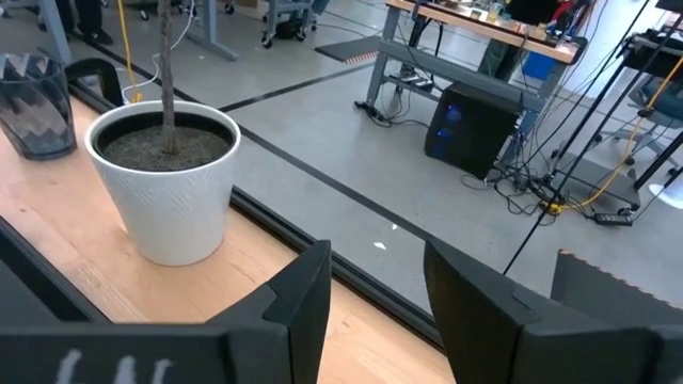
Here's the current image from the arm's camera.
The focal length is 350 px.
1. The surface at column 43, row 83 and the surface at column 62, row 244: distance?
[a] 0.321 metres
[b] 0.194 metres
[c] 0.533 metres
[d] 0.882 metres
b
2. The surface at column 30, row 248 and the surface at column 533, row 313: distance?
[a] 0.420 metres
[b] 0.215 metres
a
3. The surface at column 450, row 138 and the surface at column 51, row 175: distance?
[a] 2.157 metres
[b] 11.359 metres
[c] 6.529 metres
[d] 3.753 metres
a
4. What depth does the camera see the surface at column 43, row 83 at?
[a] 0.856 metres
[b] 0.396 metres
b
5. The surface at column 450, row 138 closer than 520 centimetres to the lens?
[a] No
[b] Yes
b
